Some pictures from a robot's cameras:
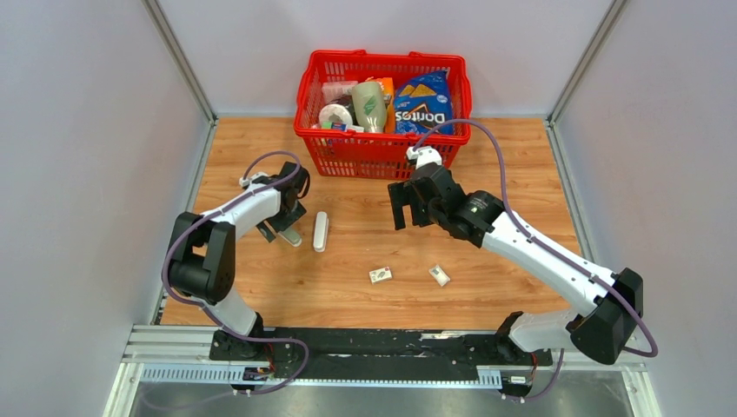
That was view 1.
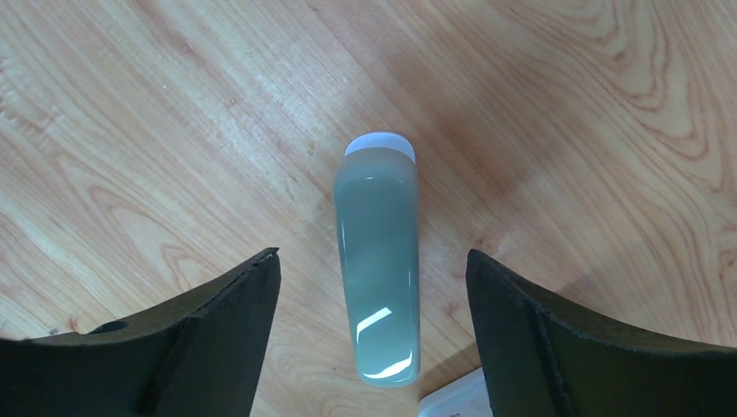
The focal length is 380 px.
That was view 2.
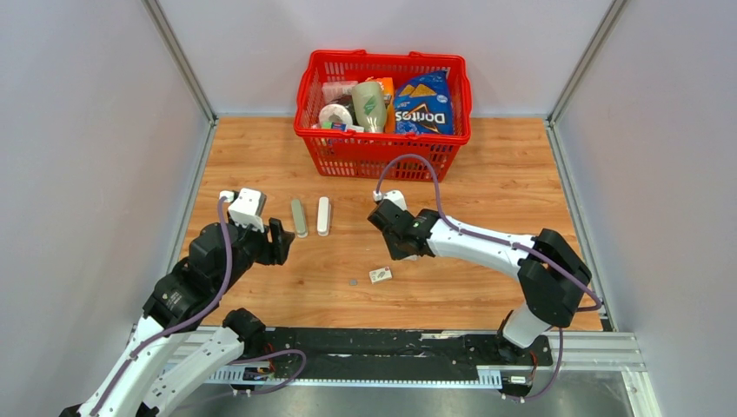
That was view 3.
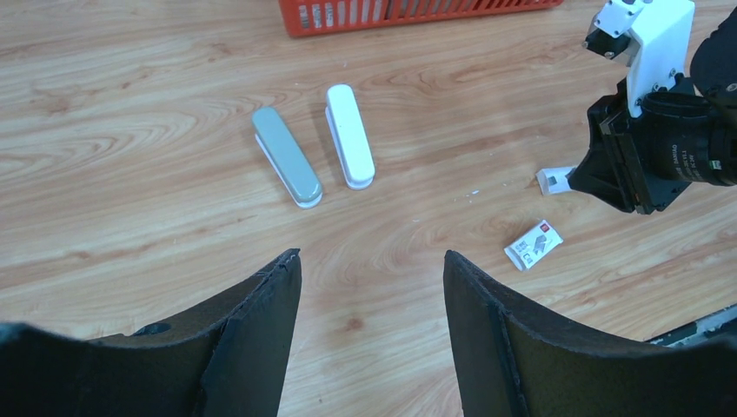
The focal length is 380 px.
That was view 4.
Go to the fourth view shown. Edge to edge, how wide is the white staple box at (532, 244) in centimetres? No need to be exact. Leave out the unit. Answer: 3
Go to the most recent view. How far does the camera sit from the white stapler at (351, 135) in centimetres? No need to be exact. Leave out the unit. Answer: 38
